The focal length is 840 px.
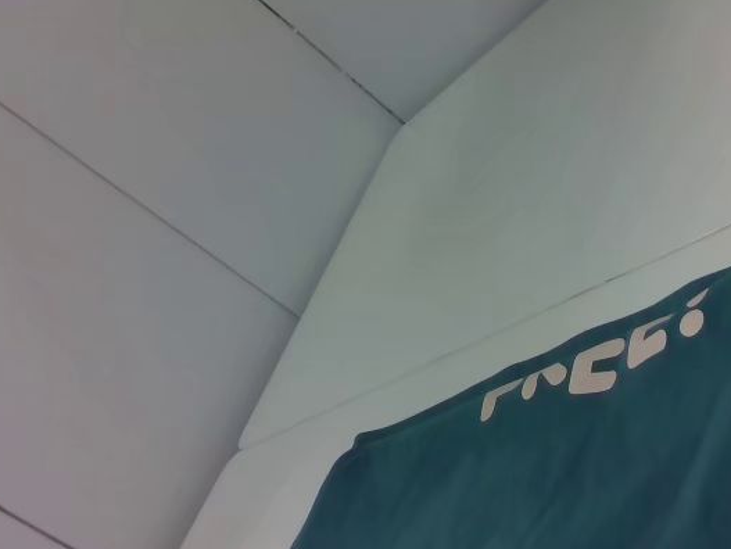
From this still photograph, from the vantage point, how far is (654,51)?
693mm

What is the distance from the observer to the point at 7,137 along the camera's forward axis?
99.0 centimetres

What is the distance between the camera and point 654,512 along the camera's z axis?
1.206 ft

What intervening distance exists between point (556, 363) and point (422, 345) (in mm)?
209

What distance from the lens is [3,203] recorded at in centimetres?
96.7

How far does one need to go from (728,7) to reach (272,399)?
0.62 m

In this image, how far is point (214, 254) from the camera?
3.579 ft

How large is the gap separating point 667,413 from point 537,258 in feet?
0.79

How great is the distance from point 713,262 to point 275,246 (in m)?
0.76

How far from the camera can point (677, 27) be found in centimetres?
68.3

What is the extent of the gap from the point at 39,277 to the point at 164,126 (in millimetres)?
261

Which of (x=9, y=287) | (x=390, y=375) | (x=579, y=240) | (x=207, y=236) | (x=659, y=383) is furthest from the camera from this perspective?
(x=207, y=236)

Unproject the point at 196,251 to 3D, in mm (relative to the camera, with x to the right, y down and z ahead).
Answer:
(-215, -29, 1077)

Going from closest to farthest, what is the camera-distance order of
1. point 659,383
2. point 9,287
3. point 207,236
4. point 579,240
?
1. point 659,383
2. point 579,240
3. point 9,287
4. point 207,236

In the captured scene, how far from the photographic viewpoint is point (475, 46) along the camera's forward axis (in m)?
1.14

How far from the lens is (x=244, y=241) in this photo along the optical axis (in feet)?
3.67

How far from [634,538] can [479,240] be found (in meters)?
0.41

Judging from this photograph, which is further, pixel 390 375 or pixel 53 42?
pixel 53 42

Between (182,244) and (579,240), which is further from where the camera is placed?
(182,244)

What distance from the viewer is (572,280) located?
0.56 meters

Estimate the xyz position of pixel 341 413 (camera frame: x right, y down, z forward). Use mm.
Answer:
(-21, 127, 764)

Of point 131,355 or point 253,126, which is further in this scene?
point 253,126

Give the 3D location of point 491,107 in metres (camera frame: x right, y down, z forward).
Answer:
(0.148, -0.196, 0.983)
